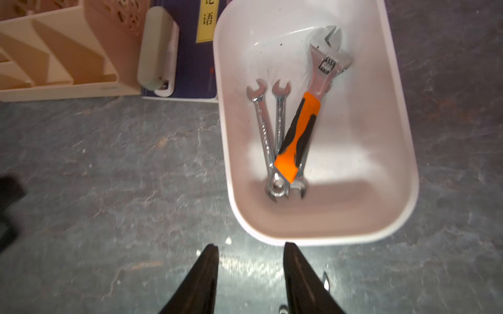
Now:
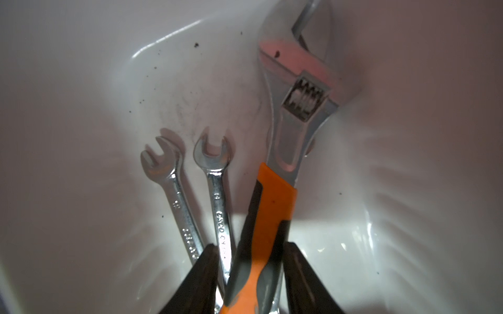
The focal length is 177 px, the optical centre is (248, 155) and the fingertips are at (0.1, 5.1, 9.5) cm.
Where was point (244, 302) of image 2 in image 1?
[289, 152]
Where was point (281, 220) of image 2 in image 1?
[312, 114]
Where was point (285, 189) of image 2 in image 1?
[315, 101]
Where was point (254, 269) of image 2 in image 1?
[296, 136]
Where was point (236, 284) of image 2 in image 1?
[286, 143]
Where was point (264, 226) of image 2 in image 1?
[303, 116]
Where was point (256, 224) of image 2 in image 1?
[300, 115]
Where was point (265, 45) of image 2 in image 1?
[313, 43]
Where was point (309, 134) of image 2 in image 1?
[328, 80]
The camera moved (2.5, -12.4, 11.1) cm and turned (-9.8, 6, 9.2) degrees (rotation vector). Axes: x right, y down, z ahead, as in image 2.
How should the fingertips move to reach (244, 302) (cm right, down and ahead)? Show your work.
Same point in image 1: (289, 152)
Lens distortion: small
Corrected for the turn = (289, 152) rotated by (9.8, -6, -9.2) degrees = (267, 117)
Shift in y = 117 - 302 = -185 px
Pixels from centre = 117 - 155 = -38 px
Depth = (focal length * move down - pixels from centre * move ahead) / shift = (177 * (-12.4) - (-38) * 11.1) / (-185) = (-2194.8 - (-421.8)) / (-185) = -1773 / (-185) = 9.6 cm
Right of the camera: about -0.2 cm
Down from the camera: about 7.5 cm
Offset = (right, down, depth) - fingertips = (-0.2, 7.5, 9.6) - (0.1, 5.1, 9.5) = (-0.3, 2.4, 0.1) cm
Between the fingers? no
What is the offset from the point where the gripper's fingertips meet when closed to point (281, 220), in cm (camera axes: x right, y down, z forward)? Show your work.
Same point in image 1: (312, 114)
Lens distortion: small
Corrected for the turn = (312, 114) rotated by (9.8, -6, -9.2) degrees = (285, 74)
Shift in y = 74 - 220 = -146 px
Pixels from centre = 74 - 155 = -81 px
Depth = (focal length * move down - pixels from centre * move ahead) / shift = (177 * (-12.4) - (-81) * 11.1) / (-146) = (-2194.8 - (-899.1)) / (-146) = -1295.7 / (-146) = 8.9 cm
Right of the camera: about 1.6 cm
Down from the camera: about 3.1 cm
Offset = (right, down, depth) - fingertips = (1.6, 3.1, 8.9) - (0.1, 5.1, 9.5) = (1.5, -2.0, -0.6) cm
Between the fingers? no
